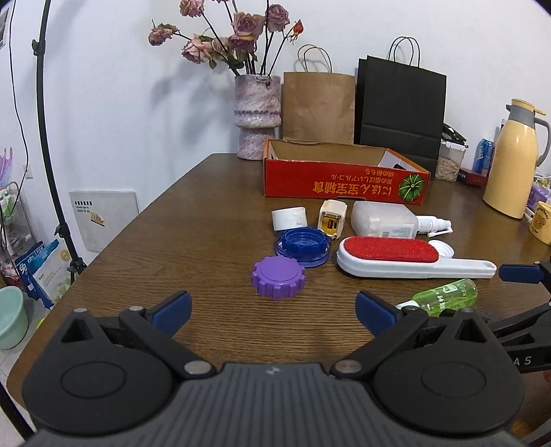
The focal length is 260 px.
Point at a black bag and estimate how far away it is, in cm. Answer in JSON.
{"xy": [400, 100], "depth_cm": 57.0}
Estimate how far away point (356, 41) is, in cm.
58.5
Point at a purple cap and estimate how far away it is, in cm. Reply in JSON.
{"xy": [278, 276], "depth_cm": 24.3}
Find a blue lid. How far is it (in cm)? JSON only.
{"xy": [309, 246], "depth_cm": 27.5}
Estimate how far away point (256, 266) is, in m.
0.26
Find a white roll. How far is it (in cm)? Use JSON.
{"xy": [288, 218], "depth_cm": 31.9}
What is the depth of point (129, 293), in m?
0.23
